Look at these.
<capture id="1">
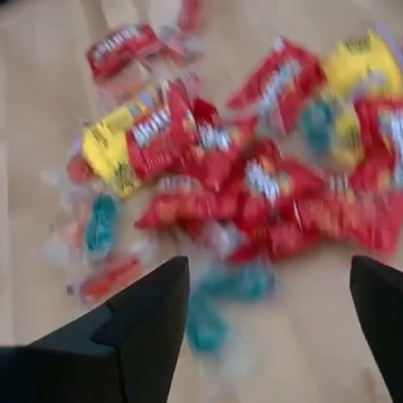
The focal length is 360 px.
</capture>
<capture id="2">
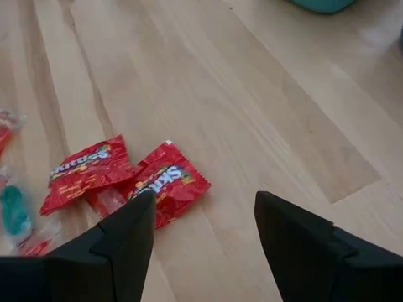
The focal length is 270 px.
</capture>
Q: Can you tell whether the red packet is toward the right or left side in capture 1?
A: right
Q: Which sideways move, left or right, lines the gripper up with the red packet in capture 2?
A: left
